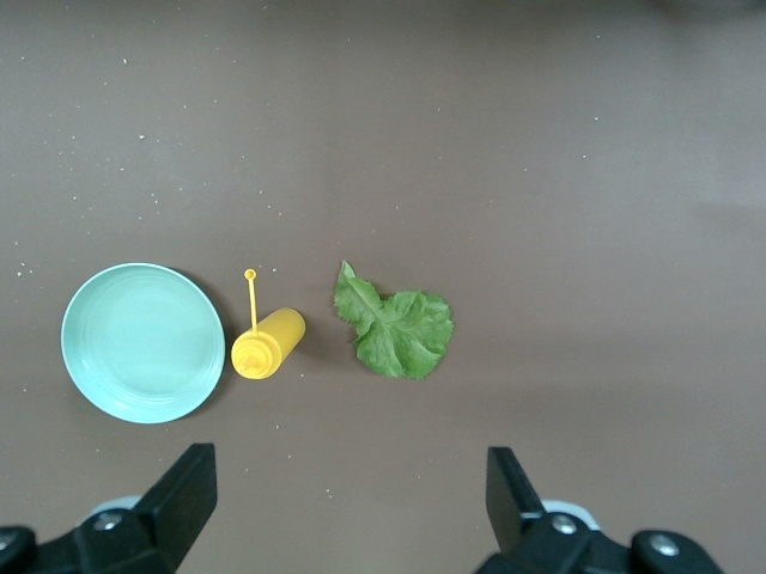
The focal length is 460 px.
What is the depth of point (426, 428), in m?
0.593
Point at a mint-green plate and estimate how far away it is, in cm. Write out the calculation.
Location: (141, 331)
Edge pixels: (61, 343), (224, 343)
Apparent span = 224 - 61 = 163 px
Actual span: about 19.6 cm
Distance from the camera = focal length * actual span / apparent span = 460 * 19.6 / 163 = 55.3 cm
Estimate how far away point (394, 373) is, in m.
0.564
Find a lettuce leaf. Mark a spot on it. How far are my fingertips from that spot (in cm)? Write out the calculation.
Where the fingertips would meet: pixel (355, 457), depth: about 16.4 cm
Lettuce leaf: pixel (405, 329), depth: about 56.9 cm
Ahead = object depth - fingertip depth = 56.9 - 16.4 = 40.5 cm
Right of the fingertips: about 3.4 cm
Down from the fingertips: about -1.0 cm
Distance = sqrt(ahead^2 + right^2 + down^2) = sqrt(40.5^2 + 3.4^2 + (-1.0)^2) = 40.7 cm
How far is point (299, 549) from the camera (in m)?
0.612
